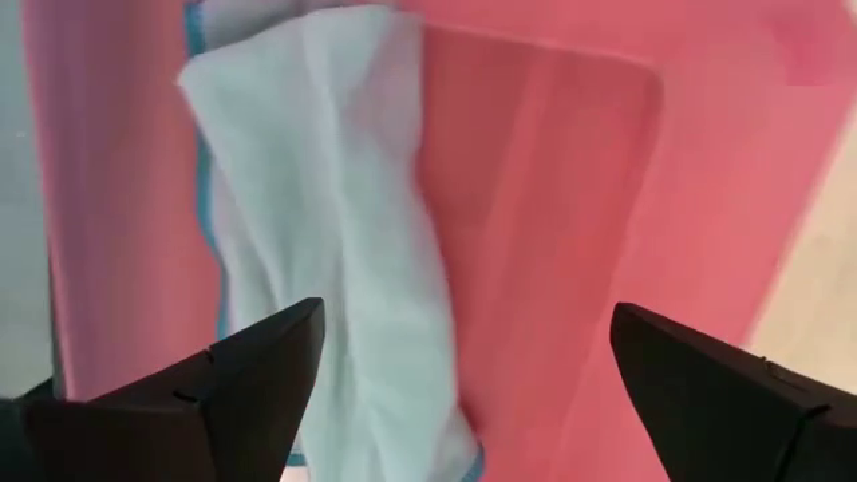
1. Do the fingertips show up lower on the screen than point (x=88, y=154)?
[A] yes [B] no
A
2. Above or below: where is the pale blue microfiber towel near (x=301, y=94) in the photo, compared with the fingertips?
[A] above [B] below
A
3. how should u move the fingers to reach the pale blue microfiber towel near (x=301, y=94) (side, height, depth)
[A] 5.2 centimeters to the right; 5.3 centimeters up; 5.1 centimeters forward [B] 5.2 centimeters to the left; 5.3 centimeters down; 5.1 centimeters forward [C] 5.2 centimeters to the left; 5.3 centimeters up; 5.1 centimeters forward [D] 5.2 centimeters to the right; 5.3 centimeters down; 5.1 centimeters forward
C
